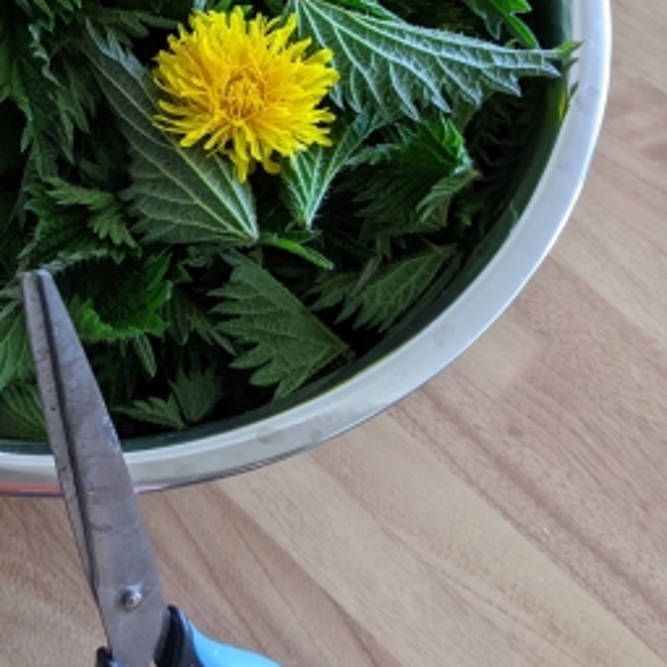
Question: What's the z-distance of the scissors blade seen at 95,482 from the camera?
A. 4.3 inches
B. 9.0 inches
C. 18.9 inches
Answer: C. 18.9 inches

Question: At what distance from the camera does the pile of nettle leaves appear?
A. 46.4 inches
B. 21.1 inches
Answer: B. 21.1 inches

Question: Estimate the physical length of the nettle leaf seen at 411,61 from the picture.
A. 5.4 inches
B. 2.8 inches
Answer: B. 2.8 inches

